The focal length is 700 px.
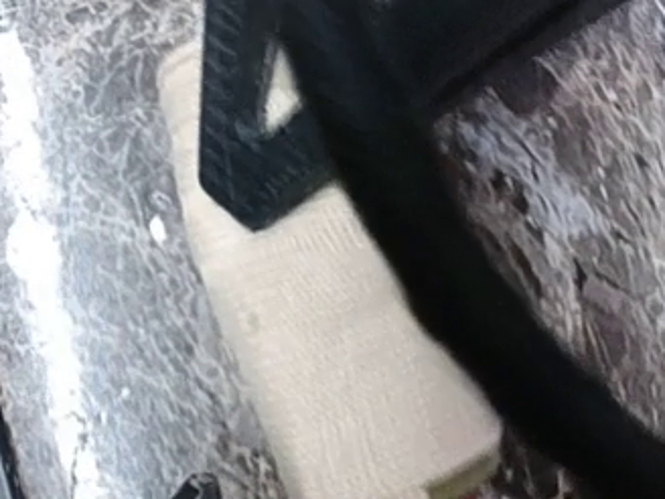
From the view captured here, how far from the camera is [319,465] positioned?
0.106m

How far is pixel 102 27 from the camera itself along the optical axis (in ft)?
0.482

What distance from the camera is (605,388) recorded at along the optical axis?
0.456 feet

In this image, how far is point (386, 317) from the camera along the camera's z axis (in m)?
0.108

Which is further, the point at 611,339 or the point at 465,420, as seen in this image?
the point at 611,339

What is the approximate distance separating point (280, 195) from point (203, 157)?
1.6 centimetres

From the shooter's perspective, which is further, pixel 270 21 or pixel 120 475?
pixel 120 475

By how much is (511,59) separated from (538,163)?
48mm

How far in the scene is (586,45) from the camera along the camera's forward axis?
0.160 meters

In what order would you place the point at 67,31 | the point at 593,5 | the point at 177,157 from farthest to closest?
the point at 67,31
the point at 177,157
the point at 593,5

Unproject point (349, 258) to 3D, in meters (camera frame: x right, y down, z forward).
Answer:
(0.003, 0.001, 0.108)

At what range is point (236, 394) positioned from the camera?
5.44 inches

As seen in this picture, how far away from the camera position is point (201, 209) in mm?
120

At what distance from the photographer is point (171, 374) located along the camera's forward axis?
0.137m

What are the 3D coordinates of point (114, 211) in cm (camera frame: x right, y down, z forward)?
(-4.6, -0.8, 14.1)

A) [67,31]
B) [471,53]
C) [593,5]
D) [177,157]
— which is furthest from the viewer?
[67,31]

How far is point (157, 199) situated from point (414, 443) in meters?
0.074

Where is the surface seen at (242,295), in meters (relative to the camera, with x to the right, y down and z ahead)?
(-0.015, 0.007, 0.113)

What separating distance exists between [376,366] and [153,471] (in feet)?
0.190

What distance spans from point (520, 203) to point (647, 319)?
1.63 inches

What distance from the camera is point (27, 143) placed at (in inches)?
5.55
